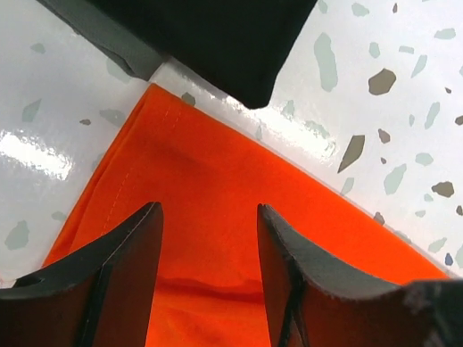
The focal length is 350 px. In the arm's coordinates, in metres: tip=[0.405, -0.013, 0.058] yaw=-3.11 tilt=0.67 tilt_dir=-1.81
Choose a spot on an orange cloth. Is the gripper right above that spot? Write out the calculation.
Orange cloth: at (171, 156)
Where the gripper would land: (194, 181)
Offset right in the picture ≈ -0.013 m
Offset up in the picture ≈ 0.014 m
Picture right, in the arm's axes = (cos(yaw), sin(yaw)) = (cos(-3.11), sin(-3.11)) = (-1.000, -0.032)
Picture up, in the arm's axes = (-sin(yaw), cos(yaw)) = (0.032, -1.000)
Move = offset right * picture right + offset up * picture up = -0.013 * (-1.000, -0.032) + 0.014 * (0.032, -1.000) = (0.013, -0.014) m
Target = tip + move = (0.405, -0.013) + (0.013, -0.014) = (0.418, -0.027) m
Length of the move = sqrt(0.013^2 + (-0.014)^2) = 0.019 m
Lined up (within 0.02 m)? 0.019 < 0.02, so yes
